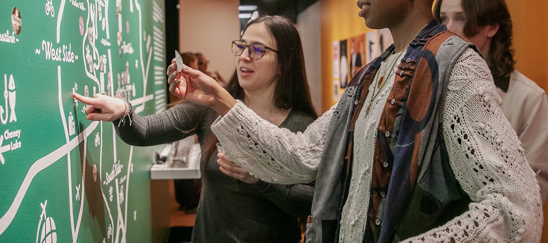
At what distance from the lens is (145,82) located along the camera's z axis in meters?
2.84

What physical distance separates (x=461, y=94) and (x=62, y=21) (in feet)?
2.88

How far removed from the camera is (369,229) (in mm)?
1071

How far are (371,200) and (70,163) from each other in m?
0.72

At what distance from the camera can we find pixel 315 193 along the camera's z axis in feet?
4.28

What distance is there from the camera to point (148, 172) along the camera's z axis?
3.08 metres

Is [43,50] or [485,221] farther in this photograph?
[43,50]

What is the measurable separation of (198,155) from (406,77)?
62.4 inches

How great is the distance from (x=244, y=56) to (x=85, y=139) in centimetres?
51

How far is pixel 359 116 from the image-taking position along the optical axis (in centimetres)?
123

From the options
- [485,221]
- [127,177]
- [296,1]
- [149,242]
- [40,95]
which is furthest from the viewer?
[149,242]

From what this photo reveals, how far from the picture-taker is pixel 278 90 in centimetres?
177

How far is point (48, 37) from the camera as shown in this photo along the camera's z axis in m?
1.15

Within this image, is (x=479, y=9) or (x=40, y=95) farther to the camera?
(x=479, y=9)

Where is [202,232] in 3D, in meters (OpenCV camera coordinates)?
(-0.25, 0.39, 1.93)

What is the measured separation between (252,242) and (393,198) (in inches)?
36.2

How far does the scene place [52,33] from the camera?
1.18 m

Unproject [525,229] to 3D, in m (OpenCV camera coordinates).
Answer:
(0.42, 0.18, 0.89)

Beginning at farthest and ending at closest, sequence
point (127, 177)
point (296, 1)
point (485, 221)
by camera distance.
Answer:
point (127, 177) > point (296, 1) > point (485, 221)

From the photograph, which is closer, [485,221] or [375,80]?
[485,221]

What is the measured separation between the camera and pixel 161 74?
3196mm

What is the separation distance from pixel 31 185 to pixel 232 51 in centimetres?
77

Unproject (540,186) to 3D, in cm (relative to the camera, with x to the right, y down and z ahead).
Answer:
(92, 22, 184)
